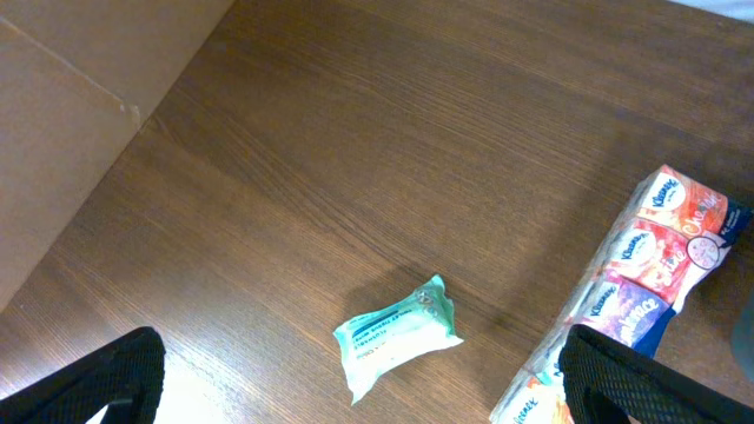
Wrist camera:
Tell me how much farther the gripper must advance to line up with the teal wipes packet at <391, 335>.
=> around 19 centimetres
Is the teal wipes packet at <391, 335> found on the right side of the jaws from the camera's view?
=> yep
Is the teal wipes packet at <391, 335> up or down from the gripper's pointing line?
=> down
